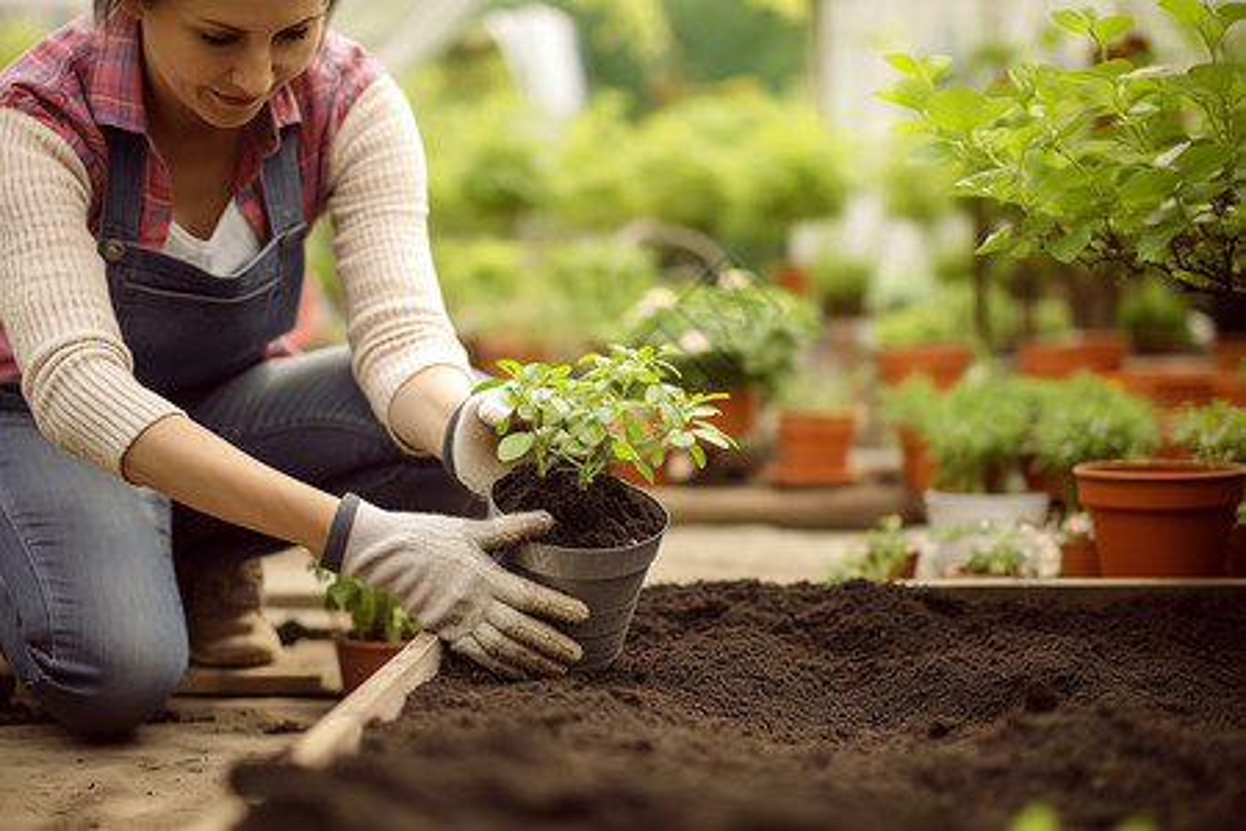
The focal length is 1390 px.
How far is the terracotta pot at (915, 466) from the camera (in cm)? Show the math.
Endpoints: (911, 429), (922, 496)
Actual size ≈ 18.3 cm
Apparent size = √((922 - 911)² + (496 - 429)²) = 68 px
Distance from the camera = focal length × actual size / apparent size = 1390 × 18.3 / 68 = 374.1 cm
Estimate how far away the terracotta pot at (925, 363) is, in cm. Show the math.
Endpoints: (874, 362), (972, 362)
Actual size ≈ 33.5 cm
Apparent size = 972 - 874 = 98 px
Distance from the camera = focal length × actual size / apparent size = 1390 × 33.5 / 98 = 475.2 cm
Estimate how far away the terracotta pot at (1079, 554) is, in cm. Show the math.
Endpoints: (1080, 535), (1080, 577)
Actual size ≈ 7.4 cm
Apparent size = 577 - 535 = 42 px
Distance from the camera = focal length × actual size / apparent size = 1390 × 7.4 / 42 = 244.9 cm
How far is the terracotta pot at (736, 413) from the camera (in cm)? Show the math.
Endpoints: (737, 389), (737, 440)
Actual size ≈ 15.1 cm
Apparent size = 440 - 389 = 51 px
Distance from the camera = focal length × actual size / apparent size = 1390 × 15.1 / 51 = 411.5 cm
